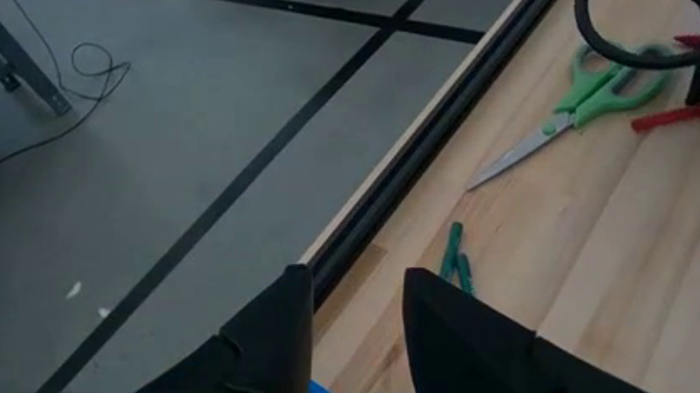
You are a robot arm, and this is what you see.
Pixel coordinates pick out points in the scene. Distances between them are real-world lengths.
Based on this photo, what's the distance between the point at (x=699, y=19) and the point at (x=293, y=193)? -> About 130 cm.
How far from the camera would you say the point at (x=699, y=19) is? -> 47 cm, roughly.
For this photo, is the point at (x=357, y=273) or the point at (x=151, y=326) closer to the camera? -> The point at (x=357, y=273), I think.
